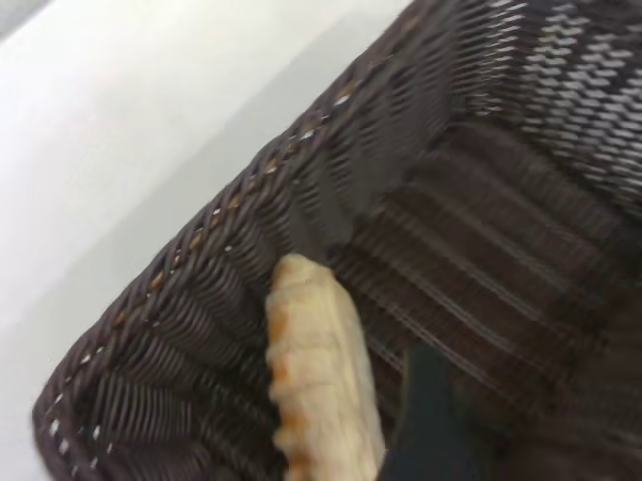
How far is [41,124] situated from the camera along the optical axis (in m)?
0.37

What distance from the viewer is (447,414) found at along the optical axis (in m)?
0.10

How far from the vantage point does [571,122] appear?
338 mm

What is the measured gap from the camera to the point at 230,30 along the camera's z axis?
0.39 metres

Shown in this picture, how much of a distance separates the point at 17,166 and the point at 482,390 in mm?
289

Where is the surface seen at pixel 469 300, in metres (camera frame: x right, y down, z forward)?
(0.077, 0.028, 0.334)

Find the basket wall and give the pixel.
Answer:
(251, 211)

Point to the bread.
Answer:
(321, 381)

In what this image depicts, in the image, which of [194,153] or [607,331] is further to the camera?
[194,153]

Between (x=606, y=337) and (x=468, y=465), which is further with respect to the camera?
(x=606, y=337)

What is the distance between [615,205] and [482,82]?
4.08 inches

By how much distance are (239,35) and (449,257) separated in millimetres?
193

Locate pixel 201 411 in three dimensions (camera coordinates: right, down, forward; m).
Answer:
(-0.065, 0.084, 0.315)

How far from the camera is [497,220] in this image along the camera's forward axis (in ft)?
1.14

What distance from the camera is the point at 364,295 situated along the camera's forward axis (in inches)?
13.16

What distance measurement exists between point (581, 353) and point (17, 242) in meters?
0.31

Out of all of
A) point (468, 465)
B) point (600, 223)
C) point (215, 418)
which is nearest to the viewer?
point (468, 465)

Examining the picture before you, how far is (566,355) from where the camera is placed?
0.33 meters

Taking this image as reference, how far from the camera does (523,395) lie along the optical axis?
0.32 meters
